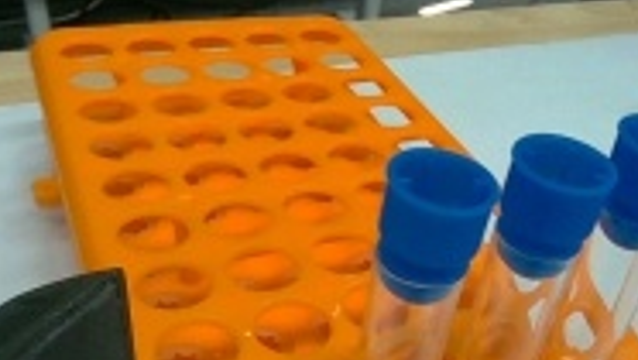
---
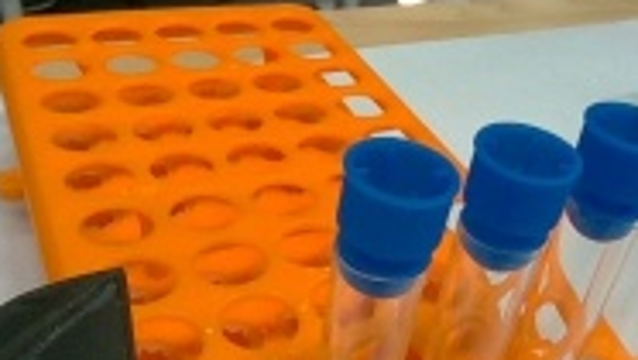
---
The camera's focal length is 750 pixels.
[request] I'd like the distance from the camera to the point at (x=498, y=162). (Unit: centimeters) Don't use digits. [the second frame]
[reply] eleven centimetres
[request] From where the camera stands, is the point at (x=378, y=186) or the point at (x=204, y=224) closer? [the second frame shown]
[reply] the point at (x=378, y=186)
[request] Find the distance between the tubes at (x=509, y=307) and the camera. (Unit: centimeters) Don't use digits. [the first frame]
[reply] twelve centimetres
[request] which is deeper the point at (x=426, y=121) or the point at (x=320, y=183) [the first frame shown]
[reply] the point at (x=426, y=121)
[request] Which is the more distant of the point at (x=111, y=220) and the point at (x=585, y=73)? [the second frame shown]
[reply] the point at (x=585, y=73)
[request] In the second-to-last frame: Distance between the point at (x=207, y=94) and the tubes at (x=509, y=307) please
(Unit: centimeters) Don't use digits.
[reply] seventeen centimetres
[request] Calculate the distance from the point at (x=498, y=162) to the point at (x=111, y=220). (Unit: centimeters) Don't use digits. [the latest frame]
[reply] thirteen centimetres
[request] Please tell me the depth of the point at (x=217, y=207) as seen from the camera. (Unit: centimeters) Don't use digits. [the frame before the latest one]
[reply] twenty-two centimetres
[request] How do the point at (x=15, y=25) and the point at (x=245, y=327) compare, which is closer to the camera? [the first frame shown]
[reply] the point at (x=245, y=327)
